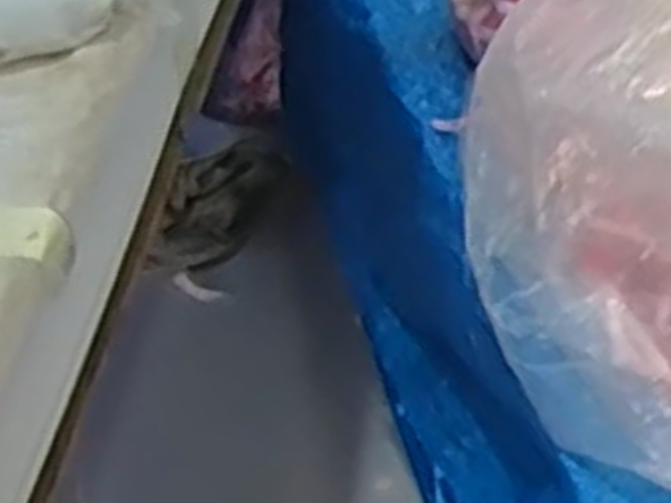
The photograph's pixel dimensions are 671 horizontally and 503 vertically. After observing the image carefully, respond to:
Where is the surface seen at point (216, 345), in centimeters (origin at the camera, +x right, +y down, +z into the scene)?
(-15.2, 11.9, 156.0)

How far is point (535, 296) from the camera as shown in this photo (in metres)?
0.86

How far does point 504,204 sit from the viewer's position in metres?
0.90

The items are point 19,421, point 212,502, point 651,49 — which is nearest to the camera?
point 19,421

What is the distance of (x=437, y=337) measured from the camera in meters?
1.06

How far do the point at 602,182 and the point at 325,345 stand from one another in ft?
2.34

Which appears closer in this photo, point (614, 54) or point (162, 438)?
point (614, 54)

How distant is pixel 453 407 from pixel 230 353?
558mm

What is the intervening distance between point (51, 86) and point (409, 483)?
0.73 meters

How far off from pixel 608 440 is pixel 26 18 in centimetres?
49.3

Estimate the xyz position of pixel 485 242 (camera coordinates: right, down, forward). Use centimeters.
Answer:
(11.0, -0.7, 88.9)

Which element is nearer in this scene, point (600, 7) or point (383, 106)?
point (600, 7)

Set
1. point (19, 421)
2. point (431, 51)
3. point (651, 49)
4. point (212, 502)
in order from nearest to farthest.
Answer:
1. point (19, 421)
2. point (651, 49)
3. point (431, 51)
4. point (212, 502)

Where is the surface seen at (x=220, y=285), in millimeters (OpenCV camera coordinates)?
(-151, 44, 1612)

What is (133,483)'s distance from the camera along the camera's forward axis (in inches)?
57.99

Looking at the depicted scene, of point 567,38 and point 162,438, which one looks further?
point 162,438

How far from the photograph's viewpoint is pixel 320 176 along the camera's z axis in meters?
1.55

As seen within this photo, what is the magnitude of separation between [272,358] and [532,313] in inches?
28.03

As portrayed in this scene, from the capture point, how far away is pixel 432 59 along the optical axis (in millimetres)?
1115

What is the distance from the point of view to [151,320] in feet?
5.18

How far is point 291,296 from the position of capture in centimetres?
155.5

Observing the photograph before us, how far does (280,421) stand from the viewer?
148.7cm

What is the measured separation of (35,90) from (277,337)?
0.76 meters
